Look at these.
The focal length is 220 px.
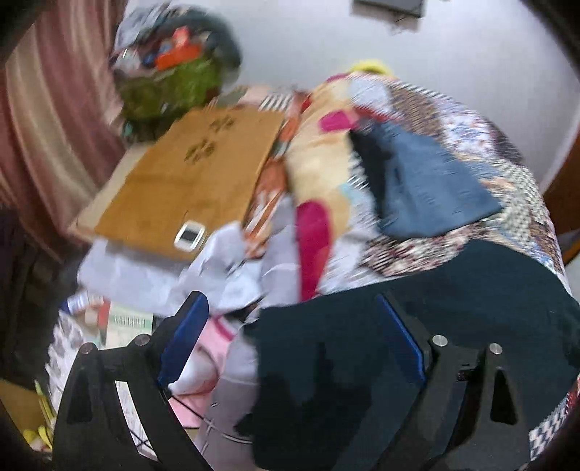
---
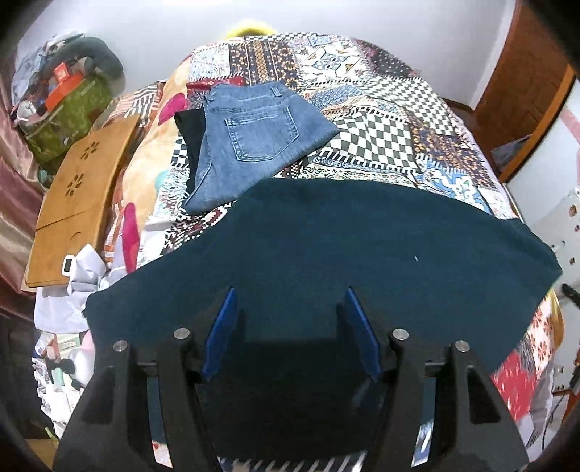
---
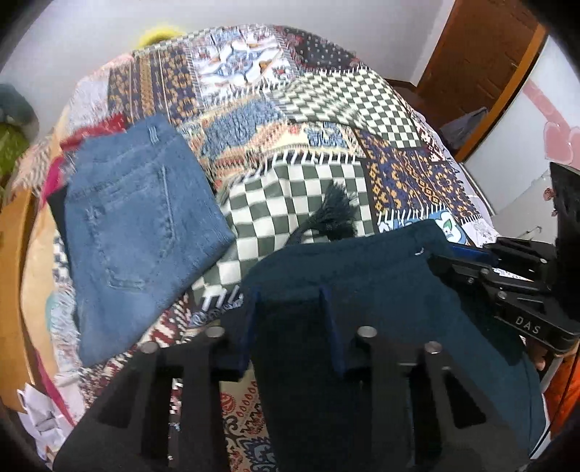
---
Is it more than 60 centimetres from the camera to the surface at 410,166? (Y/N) N
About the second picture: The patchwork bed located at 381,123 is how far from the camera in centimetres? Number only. 31.3
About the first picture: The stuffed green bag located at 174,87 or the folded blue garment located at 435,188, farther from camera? stuffed green bag
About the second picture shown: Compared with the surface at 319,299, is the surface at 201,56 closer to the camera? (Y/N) N
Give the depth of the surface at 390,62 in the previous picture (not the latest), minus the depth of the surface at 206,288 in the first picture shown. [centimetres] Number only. 19.2
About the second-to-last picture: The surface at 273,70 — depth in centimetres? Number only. 48.2
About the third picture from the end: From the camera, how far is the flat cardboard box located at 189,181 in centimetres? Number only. 39.6
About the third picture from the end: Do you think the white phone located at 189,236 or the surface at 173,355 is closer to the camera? surface at 173,355
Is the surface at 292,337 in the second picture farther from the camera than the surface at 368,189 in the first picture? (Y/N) N
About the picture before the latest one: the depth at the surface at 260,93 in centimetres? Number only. 40.5
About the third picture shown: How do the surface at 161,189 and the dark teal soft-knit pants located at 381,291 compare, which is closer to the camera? dark teal soft-knit pants located at 381,291
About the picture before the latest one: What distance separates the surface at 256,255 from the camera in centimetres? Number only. 18.9
